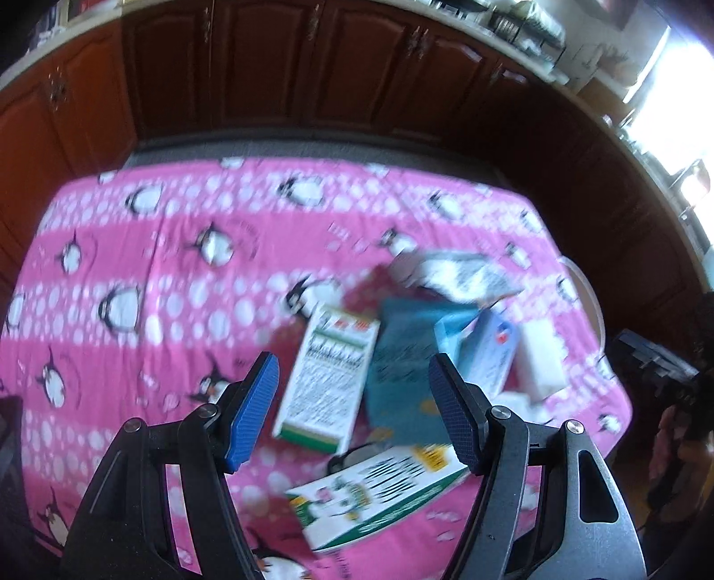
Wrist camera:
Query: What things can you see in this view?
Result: I can see a pink cloth-covered table with boxes, a teal bag, a silvery packet and a white block-shaped item on it, wooden cabinets, a countertop, and my black gripper with blue pads.
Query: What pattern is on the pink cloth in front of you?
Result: It has cartoon penguins and bands of pale, rounded spots.
Query: Estimate the distance between the camera and the point near [402, 357].
Result: about 19 centimetres
Query: What depth would a depth sensor at the camera report for the point at [253, 488]?
Result: about 15 centimetres
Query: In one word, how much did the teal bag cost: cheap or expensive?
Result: Unknown
Query: As seen in the photo, which lies farther from the camera: the point at [551, 286] or the point at [168, 331]?
Result: the point at [551, 286]
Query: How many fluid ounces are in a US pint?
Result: 16 fluid ounces
Query: How much distance separates the camera from the point at [246, 315]?
Result: about 22 centimetres
